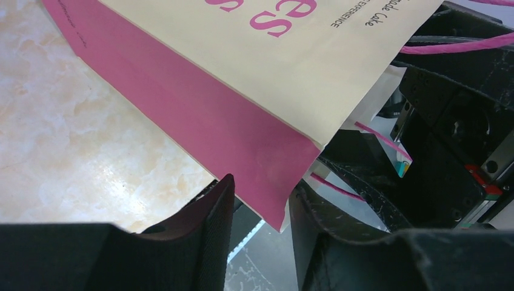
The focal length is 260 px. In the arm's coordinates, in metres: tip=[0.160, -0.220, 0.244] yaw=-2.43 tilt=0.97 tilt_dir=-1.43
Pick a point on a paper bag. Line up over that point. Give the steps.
Paper bag: pixel (248, 74)
Spot straight below the gripper: (261, 179)
Gap right in the image: about -0.024 m
Gap up in the image: about 0.054 m
Image right, in the arm's axes = (cos(yaw), sin(yaw)) = (cos(-2.43), sin(-2.43)) = (-0.757, -0.653)
Image up, in the arm's axes = (-sin(yaw), cos(yaw)) = (0.653, -0.757)
Move = gap right * image right + gap up * image up = -0.024 * (-0.757, -0.653) + 0.054 * (0.653, -0.757) = (0.053, -0.025) m
Goal = tip + move = (0.160, -0.220) + (0.053, -0.025) = (0.213, -0.245) m
Distance to move = sqrt(0.053^2 + (-0.025)^2) = 0.059 m
Lined up already (within 0.02 m)? 0.059 >= 0.02, so no
